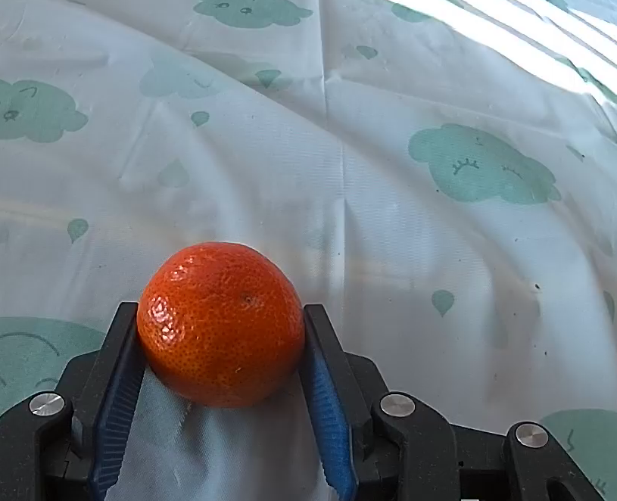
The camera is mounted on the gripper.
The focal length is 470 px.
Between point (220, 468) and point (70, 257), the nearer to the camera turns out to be point (220, 468).
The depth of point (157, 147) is 6 inches.
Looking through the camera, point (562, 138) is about 8 inches away.
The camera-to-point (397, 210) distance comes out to 6 inches.
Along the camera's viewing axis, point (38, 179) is 6 inches out.
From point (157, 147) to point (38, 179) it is 2 inches.
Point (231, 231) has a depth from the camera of 6 inches.
